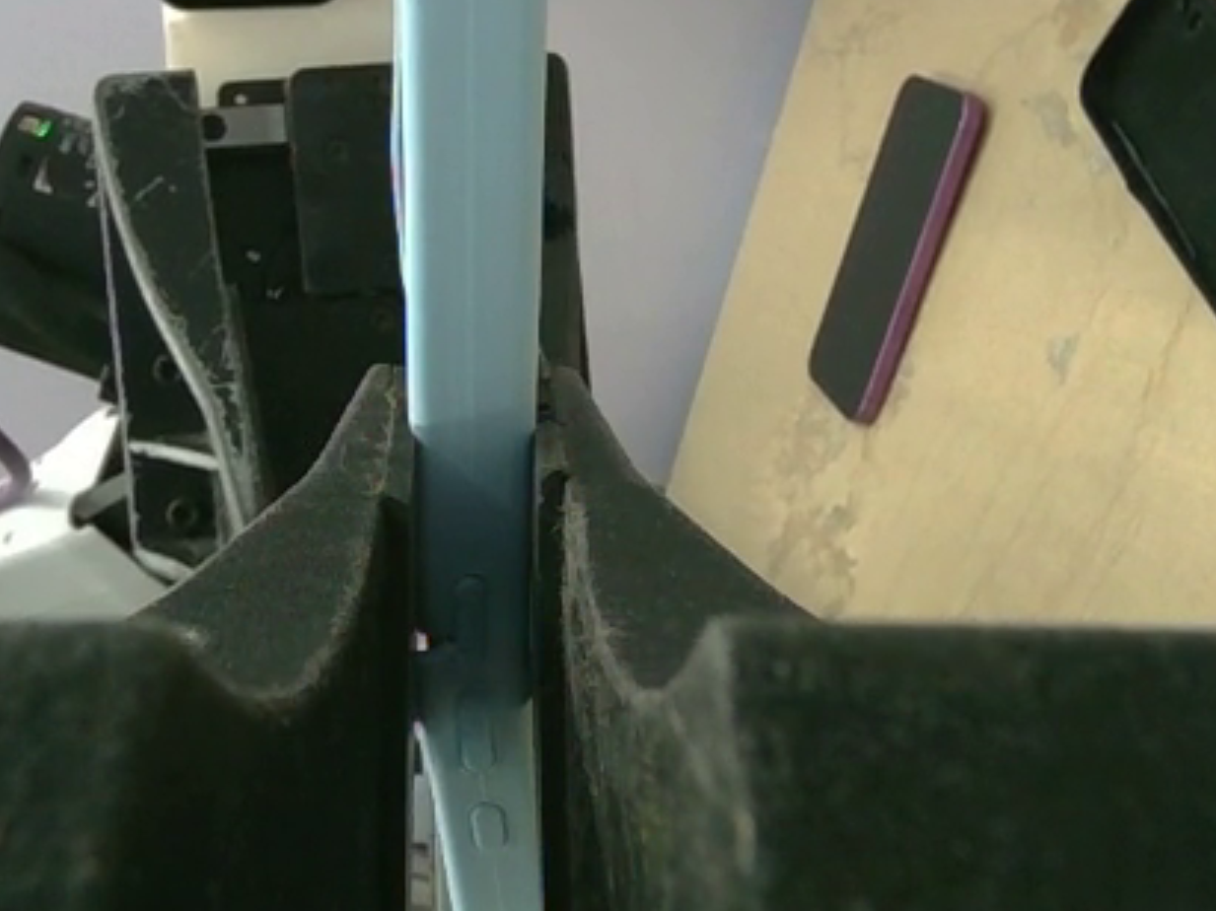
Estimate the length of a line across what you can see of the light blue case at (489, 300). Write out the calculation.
True span ≈ 1.1 cm
Edges: (406, 302), (537, 299)
Span in the image = √((537 − 406)² + (302 − 299)²) = 131 px
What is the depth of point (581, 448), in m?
0.115
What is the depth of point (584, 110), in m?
0.767
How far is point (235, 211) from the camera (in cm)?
28.1
